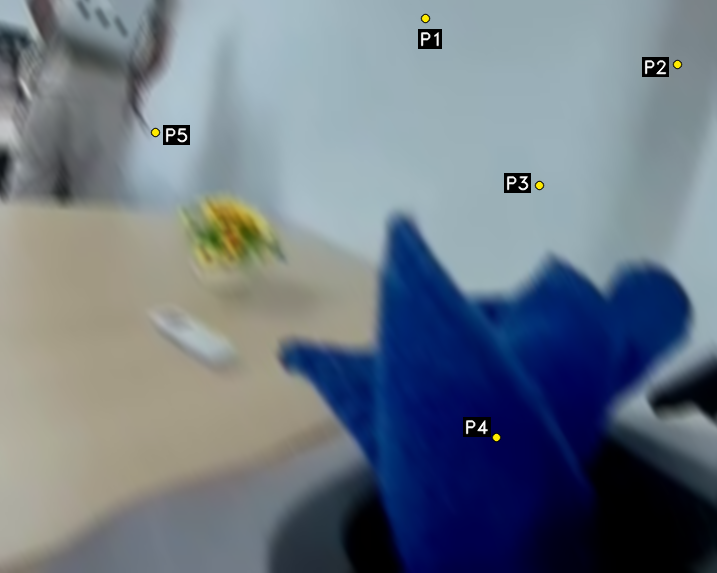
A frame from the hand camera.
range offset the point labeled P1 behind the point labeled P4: 93 cm
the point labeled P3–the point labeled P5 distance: 236 cm
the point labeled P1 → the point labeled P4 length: 127 cm
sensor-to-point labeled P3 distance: 85 cm
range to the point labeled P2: 56 cm
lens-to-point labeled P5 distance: 230 cm
